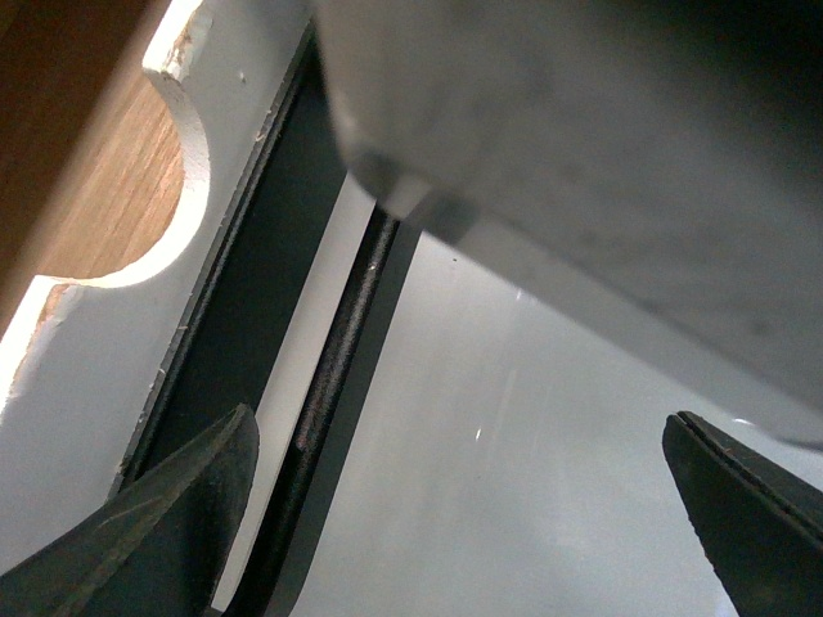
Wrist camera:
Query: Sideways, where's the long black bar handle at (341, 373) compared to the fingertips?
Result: Left: 0.9 inches.
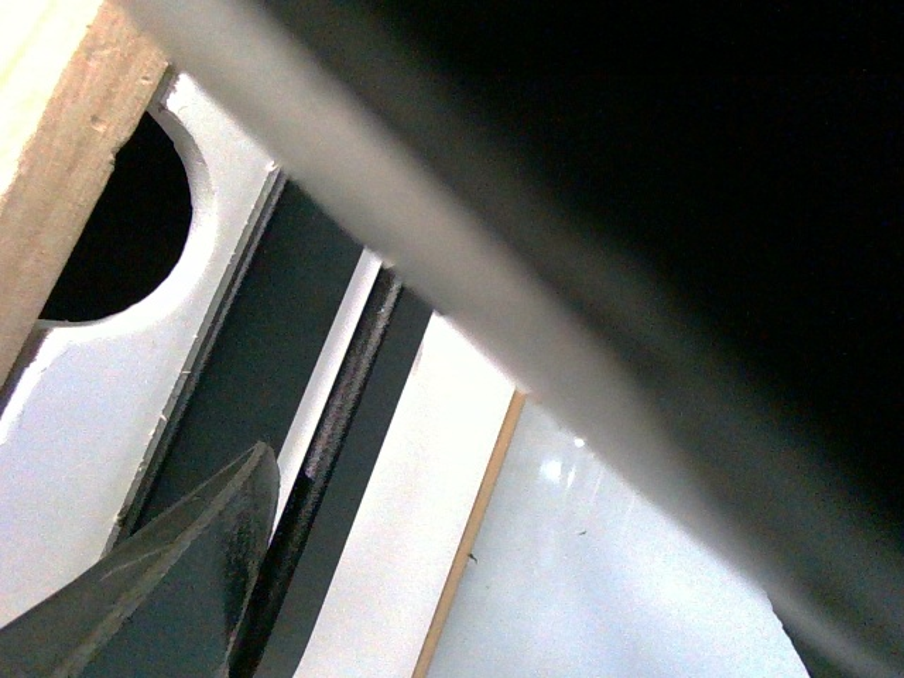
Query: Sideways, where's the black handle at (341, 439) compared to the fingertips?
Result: Left: 1.0 inches.
